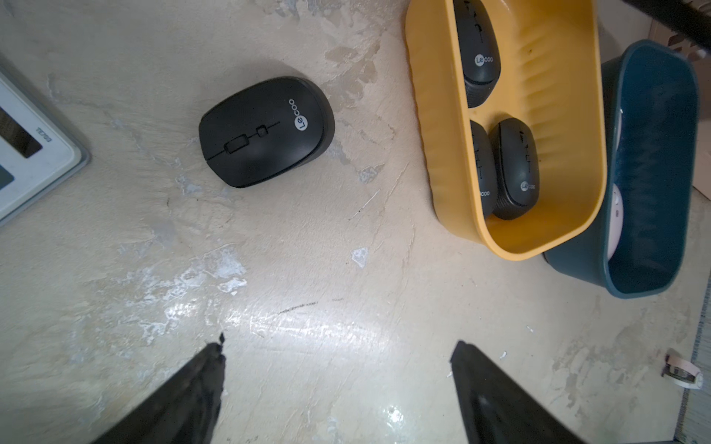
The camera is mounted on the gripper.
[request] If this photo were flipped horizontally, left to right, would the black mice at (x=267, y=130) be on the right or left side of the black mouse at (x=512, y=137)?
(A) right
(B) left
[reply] A
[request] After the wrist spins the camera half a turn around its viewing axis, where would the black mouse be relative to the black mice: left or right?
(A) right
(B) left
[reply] B
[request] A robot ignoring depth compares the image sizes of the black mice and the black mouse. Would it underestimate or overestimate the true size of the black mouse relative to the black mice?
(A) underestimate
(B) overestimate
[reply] A
